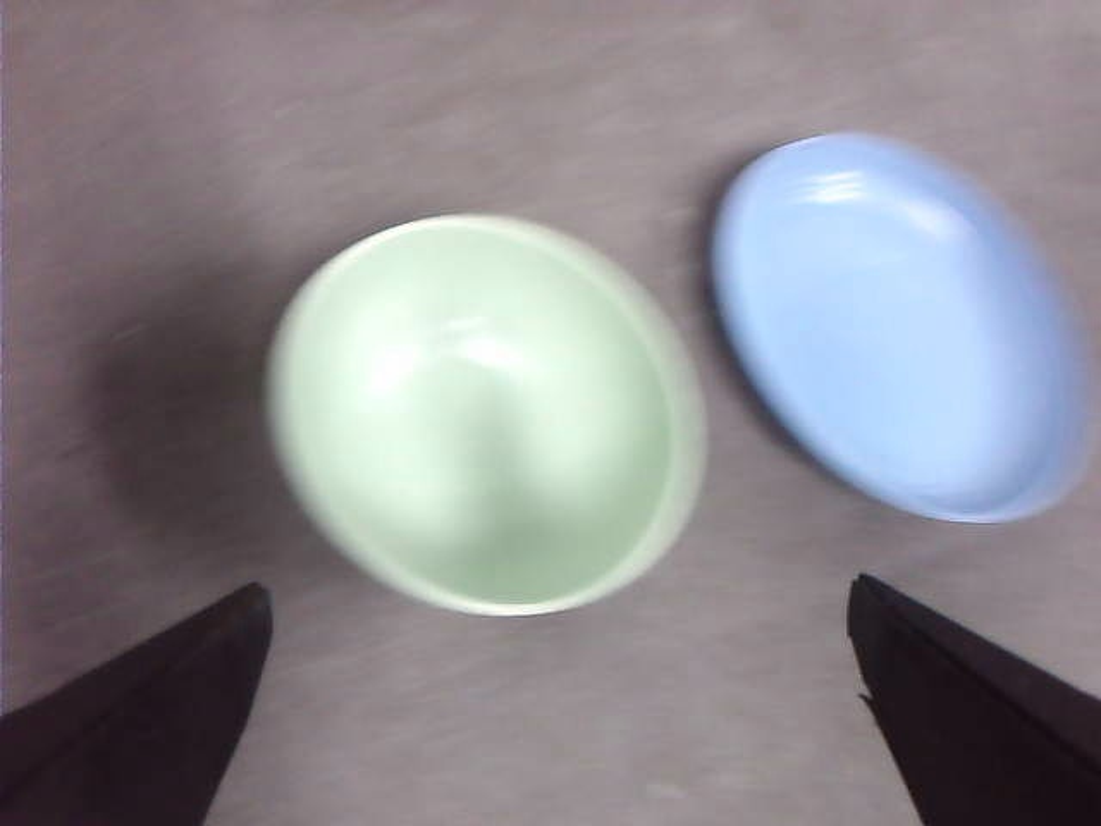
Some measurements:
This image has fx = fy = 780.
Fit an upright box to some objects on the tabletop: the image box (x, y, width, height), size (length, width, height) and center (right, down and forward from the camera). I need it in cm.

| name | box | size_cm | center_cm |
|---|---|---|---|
| light green bowl | [268, 215, 436, 399] | [14.6, 13.7, 5.2] | [-2.1, 0.4, 28.4] |

